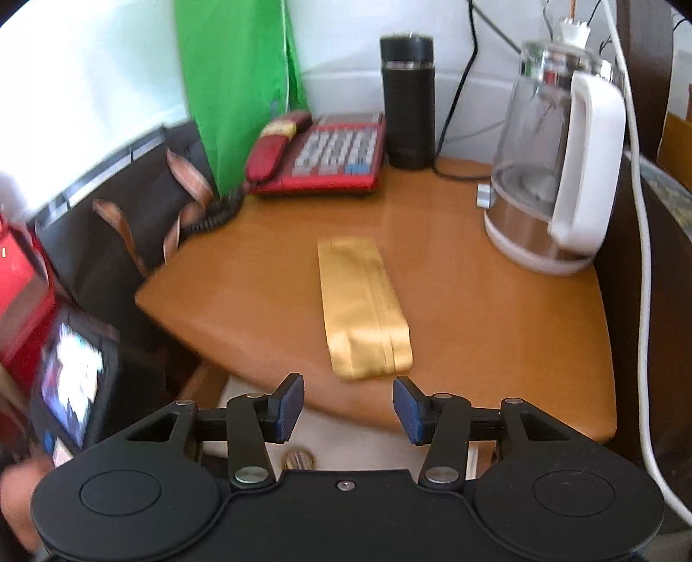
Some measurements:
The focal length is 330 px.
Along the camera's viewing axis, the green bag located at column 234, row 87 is 17.4in out.
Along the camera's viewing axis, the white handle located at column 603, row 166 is 5.5in out.
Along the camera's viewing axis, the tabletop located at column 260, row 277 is 11.8in out.
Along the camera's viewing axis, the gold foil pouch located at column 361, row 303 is 9.1in out.
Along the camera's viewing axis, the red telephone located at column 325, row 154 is 15.0in out.
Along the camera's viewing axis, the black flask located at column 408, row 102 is 13.8in out.
